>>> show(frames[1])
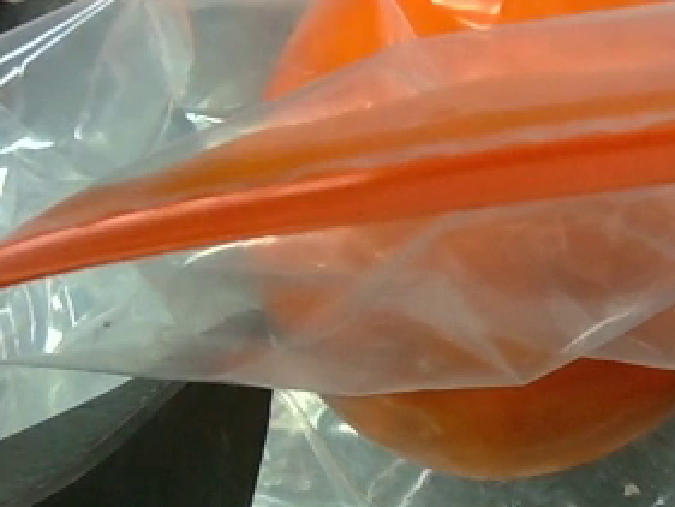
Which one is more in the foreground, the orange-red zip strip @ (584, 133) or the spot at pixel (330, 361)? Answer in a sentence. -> The nearer one is the orange-red zip strip @ (584, 133).
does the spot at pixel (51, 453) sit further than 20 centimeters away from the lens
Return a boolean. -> False
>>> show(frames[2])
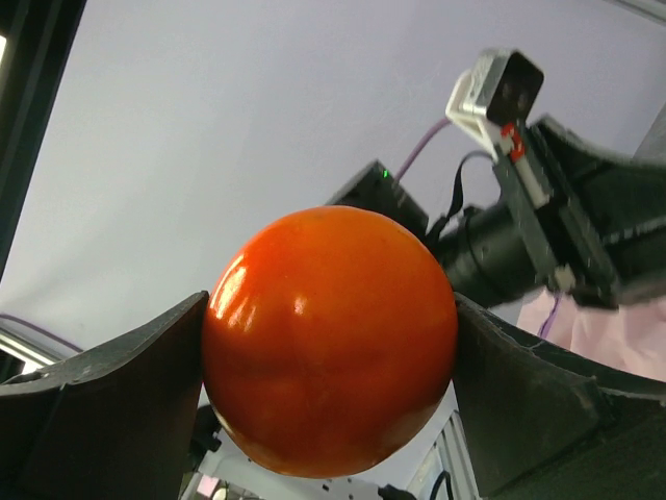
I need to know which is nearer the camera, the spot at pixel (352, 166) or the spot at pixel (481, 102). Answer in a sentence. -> The spot at pixel (481, 102) is in front.
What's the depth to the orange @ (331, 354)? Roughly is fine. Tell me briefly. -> 10 centimeters or so.
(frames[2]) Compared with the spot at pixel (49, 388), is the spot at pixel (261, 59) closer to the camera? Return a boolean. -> False
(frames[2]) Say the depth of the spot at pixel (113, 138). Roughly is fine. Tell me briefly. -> Around 74 centimeters.
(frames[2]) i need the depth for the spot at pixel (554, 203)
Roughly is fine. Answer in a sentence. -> The spot at pixel (554, 203) sits about 19 centimeters away.
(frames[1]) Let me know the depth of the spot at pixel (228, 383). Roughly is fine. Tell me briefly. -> Somewhere near 13 centimeters.
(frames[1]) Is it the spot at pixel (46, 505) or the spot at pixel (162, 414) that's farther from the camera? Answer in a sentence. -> The spot at pixel (162, 414) is the farther one.
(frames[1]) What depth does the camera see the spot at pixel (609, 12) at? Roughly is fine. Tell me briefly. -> Estimated at 11 centimeters.
